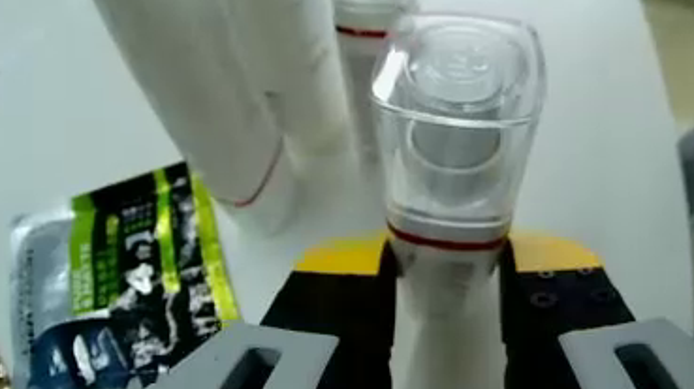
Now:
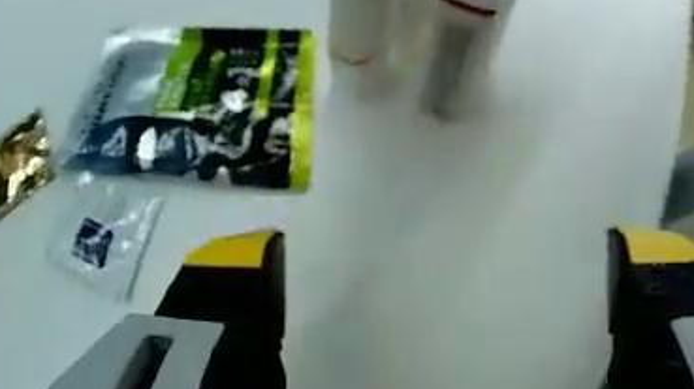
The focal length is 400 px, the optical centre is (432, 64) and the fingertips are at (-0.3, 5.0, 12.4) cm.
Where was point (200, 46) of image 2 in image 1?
[93, 216]
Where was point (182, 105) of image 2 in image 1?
[95, 301]
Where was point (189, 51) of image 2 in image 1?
[84, 227]
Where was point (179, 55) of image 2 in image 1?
[77, 234]
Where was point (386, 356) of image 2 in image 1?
out of view
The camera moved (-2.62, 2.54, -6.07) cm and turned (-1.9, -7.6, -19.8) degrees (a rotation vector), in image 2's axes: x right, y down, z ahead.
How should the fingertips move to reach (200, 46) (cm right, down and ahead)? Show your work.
In image 1: (93, 216)
Lens distortion: too large to triangulate
Depth by eye ≈ 23.0 cm
Right of the camera ≈ -15.3 cm
Down from the camera ≈ -1.2 cm
Offset = (right, down, depth) - fingertips = (-15.3, -1.2, 23.0) - (-0.3, 5.0, 12.4) = (-15.0, -6.2, 10.6) cm
Between the fingers? no
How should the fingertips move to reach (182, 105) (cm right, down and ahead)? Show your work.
In image 1: (95, 301)
Lens distortion: too large to triangulate
Depth by eye ≈ 19.5 cm
Right of the camera ≈ -14.3 cm
Down from the camera ≈ 2.4 cm
Offset = (right, down, depth) - fingertips = (-14.3, 2.4, 19.5) - (-0.3, 5.0, 12.4) = (-14.0, -2.6, 7.1) cm
Between the fingers? no
